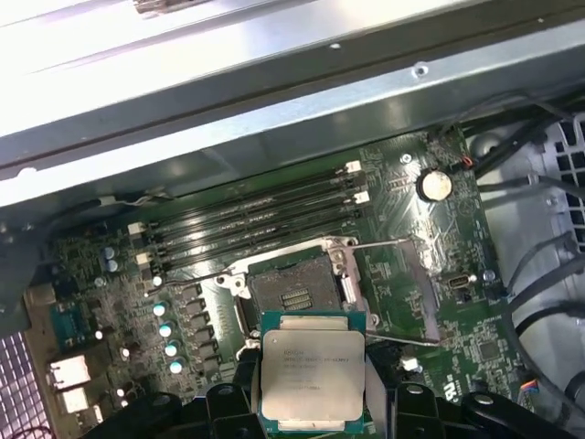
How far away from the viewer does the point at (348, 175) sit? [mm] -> Maybe 246 mm.
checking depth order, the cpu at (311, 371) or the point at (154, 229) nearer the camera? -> Closer: the cpu at (311, 371)
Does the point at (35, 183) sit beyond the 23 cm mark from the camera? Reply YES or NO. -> NO
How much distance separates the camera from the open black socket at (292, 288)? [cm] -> The open black socket at (292, 288) sits about 25.1 cm away.
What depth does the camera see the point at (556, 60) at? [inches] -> I'd estimate 4.8 in.
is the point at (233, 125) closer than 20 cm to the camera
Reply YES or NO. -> YES
